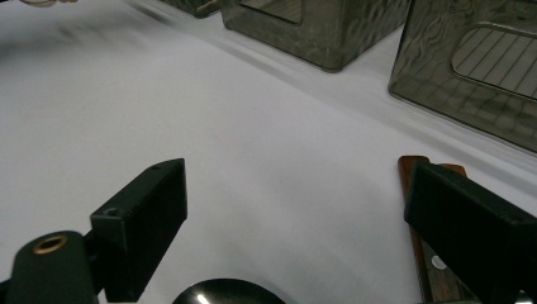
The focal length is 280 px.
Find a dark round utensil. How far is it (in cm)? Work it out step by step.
Pixel: (218, 290)
Edges: (183, 291), (270, 291)
Size in pixels = 270 - 183 = 87 px
Actual size ≈ 3.7 cm
Depth = focal length · actual size / size in pixels = 280 · 3.7 / 87 = 11.9 cm
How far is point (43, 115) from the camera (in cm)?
21.9
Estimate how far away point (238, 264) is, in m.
0.127
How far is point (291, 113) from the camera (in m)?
0.194
